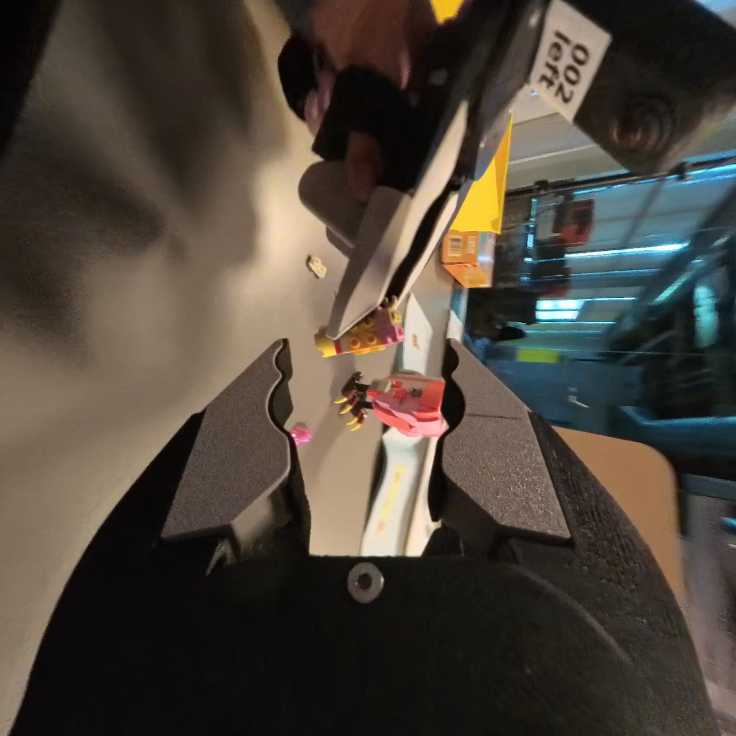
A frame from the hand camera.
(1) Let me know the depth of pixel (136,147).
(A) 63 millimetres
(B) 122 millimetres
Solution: (B) 122 millimetres
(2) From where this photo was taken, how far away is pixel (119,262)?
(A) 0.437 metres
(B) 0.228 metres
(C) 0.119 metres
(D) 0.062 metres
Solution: (C) 0.119 metres
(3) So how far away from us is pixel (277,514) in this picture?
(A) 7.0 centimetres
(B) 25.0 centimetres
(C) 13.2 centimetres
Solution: (A) 7.0 centimetres
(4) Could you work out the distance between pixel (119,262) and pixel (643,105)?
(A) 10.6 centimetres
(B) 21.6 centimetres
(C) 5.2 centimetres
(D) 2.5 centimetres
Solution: (B) 21.6 centimetres
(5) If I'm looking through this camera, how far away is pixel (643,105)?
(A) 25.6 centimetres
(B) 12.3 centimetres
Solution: (B) 12.3 centimetres
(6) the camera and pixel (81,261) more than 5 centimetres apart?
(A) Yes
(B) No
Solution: (A) Yes
